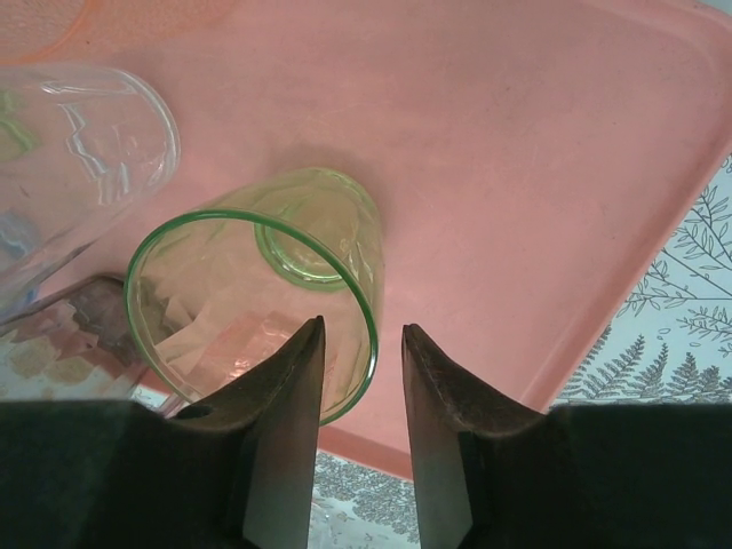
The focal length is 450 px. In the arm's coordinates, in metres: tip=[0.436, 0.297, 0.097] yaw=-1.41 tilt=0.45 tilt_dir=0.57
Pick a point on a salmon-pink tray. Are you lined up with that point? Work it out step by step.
Salmon-pink tray: pixel (532, 142)
Going straight down, the gripper lands at: (395, 243)
Offset right in the picture ≈ 0.056 m
Offset up in the picture ≈ 0.050 m
Picture right, in the arm's axes = (cos(yaw), sin(yaw)) = (cos(-1.41), sin(-1.41)) = (0.160, -0.987)
Picture up, in the arm's axes = (-sin(yaw), cos(yaw)) = (0.987, 0.160)
Move = offset right * picture right + offset up * picture up = 0.056 * (0.160, -0.987) + 0.050 * (0.987, 0.160) = (0.058, -0.047) m
Goal = tip + move = (0.436, 0.297) + (0.058, -0.047) = (0.494, 0.250) m
Length of the move = sqrt(0.058^2 + (-0.047)^2) = 0.075 m
Lined up (within 0.02 m)? 0.075 >= 0.02, so no
